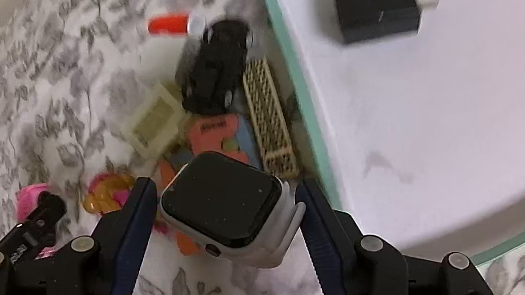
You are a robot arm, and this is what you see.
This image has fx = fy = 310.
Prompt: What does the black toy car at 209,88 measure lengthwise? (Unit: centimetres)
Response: about 7 cm

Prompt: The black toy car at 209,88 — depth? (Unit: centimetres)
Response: about 20 cm

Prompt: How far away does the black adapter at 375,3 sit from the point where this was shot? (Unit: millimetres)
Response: about 155 mm

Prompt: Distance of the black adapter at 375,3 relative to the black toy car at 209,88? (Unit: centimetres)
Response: about 12 cm

